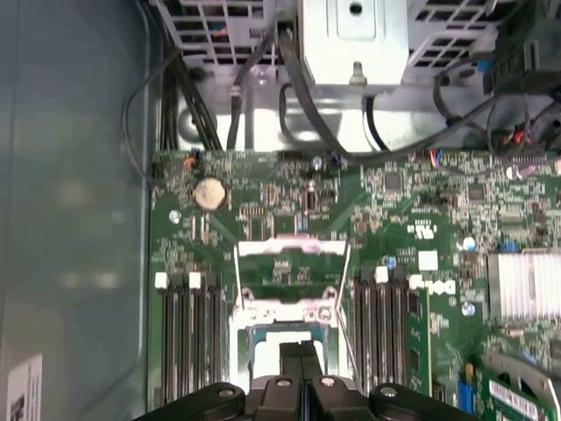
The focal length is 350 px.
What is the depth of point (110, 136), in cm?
18.0
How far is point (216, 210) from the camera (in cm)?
22.9
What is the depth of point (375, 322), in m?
0.22
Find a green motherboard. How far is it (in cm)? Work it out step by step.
Location: (379, 263)
Edges: (151, 284), (555, 286)
Size in pixels = sqrt((555 - 151)^2 + (286 - 284)^2) = 404 px
Physical size ≈ 25.8 cm
Depth = focal length * physical size / size in pixels = 350 * 25.8 / 404 = 22.4 cm
